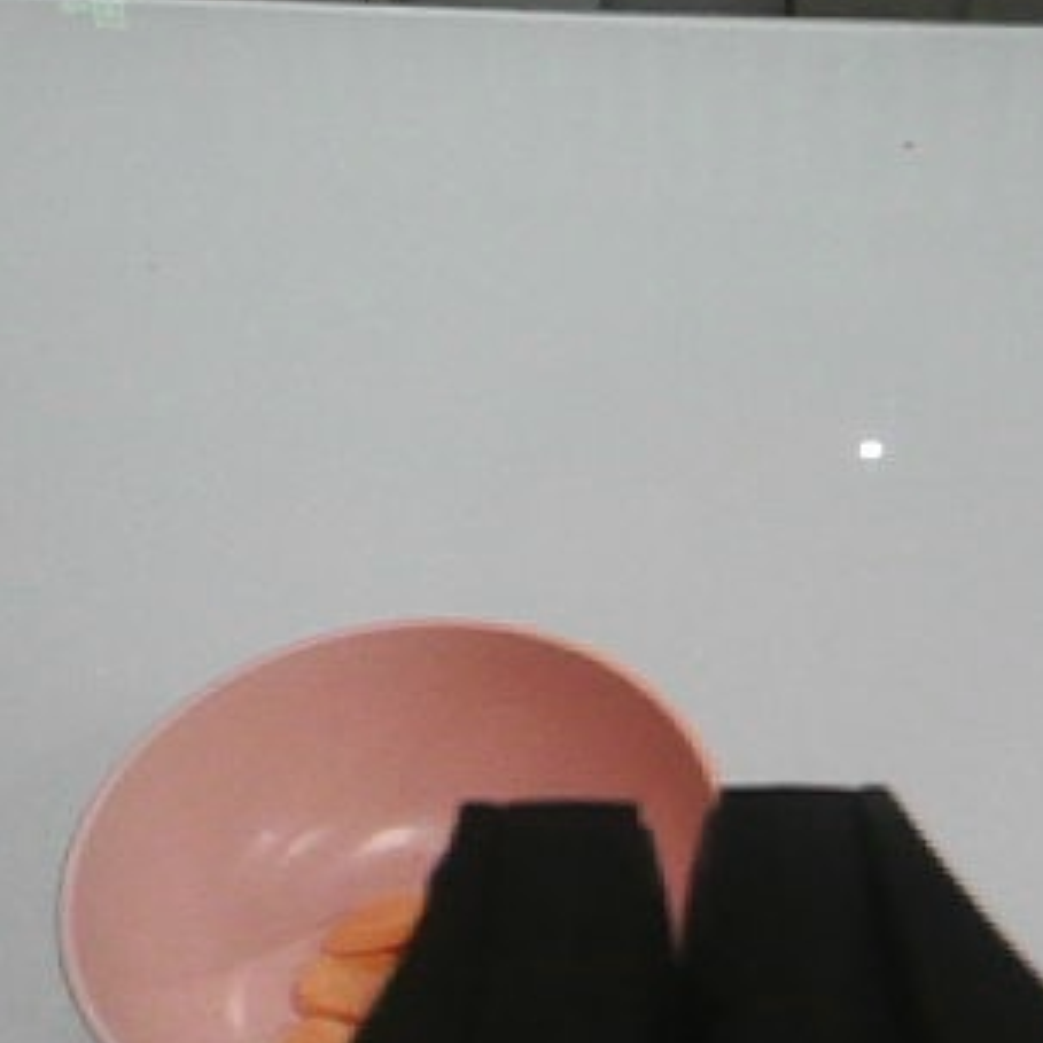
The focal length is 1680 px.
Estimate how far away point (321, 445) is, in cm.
54.0
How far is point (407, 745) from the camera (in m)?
0.400
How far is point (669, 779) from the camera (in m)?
0.372
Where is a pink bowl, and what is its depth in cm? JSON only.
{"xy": [297, 793], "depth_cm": 39.2}
